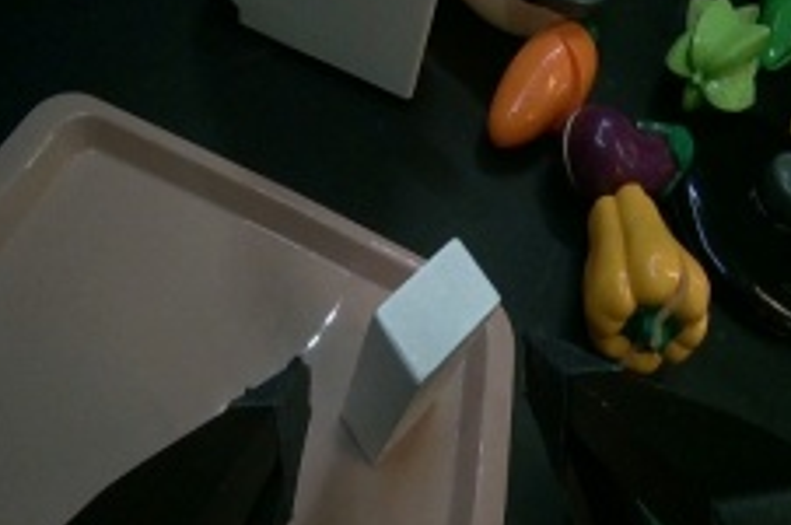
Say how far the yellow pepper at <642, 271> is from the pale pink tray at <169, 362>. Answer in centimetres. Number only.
19.2

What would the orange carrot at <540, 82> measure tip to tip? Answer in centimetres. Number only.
7.1

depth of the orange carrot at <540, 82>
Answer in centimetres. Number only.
28.0

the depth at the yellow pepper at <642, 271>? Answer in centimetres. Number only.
22.4

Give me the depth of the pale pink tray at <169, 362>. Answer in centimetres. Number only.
21.6

